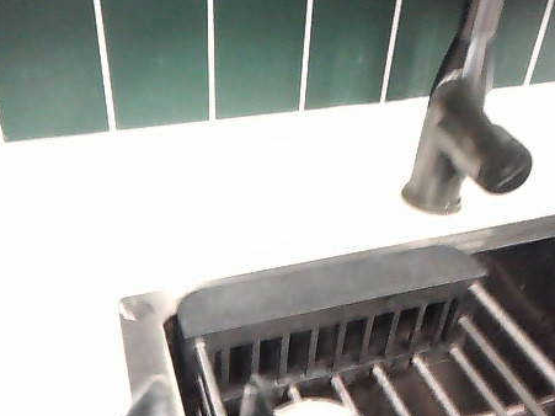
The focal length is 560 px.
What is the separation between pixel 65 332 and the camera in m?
0.325

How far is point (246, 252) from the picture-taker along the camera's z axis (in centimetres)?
39.8

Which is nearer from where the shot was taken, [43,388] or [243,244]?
[43,388]

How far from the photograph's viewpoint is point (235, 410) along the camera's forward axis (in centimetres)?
37.3

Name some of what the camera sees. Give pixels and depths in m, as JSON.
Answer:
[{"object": "faucet", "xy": [467, 127], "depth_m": 0.383}]

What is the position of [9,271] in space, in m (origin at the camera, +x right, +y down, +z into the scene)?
(-0.174, 0.041, 0.363)

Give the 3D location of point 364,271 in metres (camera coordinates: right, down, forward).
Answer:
(0.059, 0.042, 0.380)

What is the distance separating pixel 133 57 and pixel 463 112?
0.235m

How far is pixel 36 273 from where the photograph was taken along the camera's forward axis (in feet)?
1.193

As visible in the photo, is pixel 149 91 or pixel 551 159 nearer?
pixel 149 91

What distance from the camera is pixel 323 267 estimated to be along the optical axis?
1.249 ft

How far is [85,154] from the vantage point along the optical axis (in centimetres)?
40.6

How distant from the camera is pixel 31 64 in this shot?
0.365 metres

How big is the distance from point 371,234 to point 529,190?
0.567 feet

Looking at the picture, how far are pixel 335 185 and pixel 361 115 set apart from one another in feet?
0.211

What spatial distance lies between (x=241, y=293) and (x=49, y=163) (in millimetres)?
173

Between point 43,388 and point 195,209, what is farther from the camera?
point 195,209

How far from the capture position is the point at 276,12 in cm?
40.6
